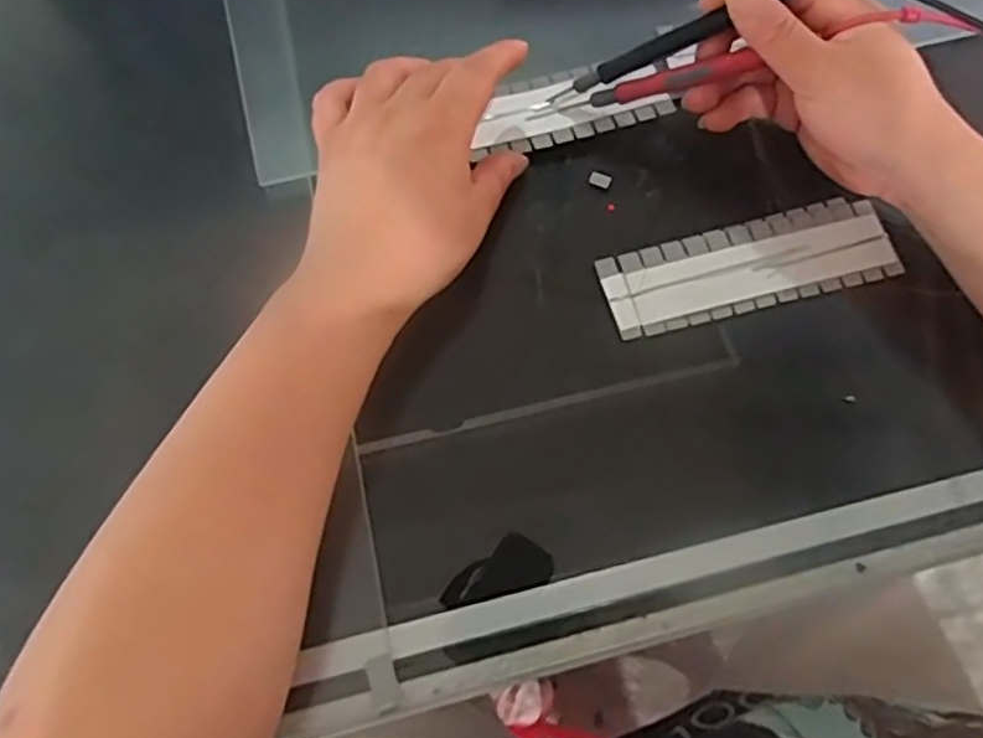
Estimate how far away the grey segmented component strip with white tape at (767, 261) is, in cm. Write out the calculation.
Edge pixels: (607, 304), (887, 233)
Physical size ≈ 13.1 cm
Apparent size = √((887 - 607)² + (304 - 233)²) = 289 px
Focal length ≈ 790 px
Distance = focal length · physical size / apparent size = 790 · 13.1 / 289 = 35.8 cm
